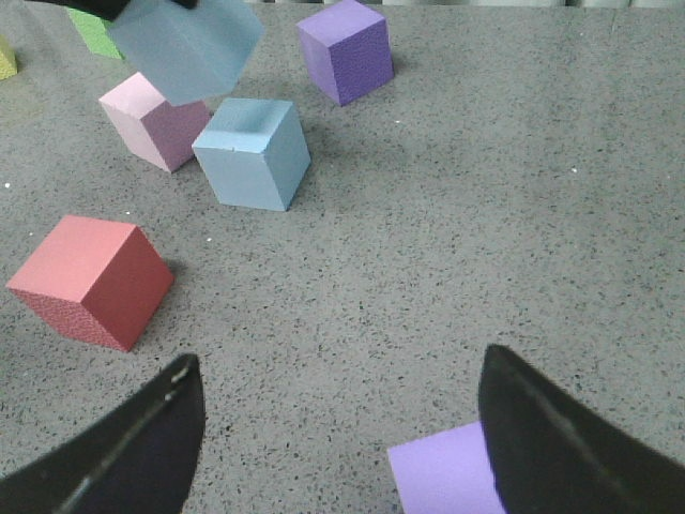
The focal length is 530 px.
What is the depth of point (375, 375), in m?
0.311
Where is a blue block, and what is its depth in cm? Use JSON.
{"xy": [250, 150], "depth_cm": 36.9}
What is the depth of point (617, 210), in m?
0.356
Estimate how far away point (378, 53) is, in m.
0.474
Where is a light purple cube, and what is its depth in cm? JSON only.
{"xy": [346, 42], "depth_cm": 44.9}
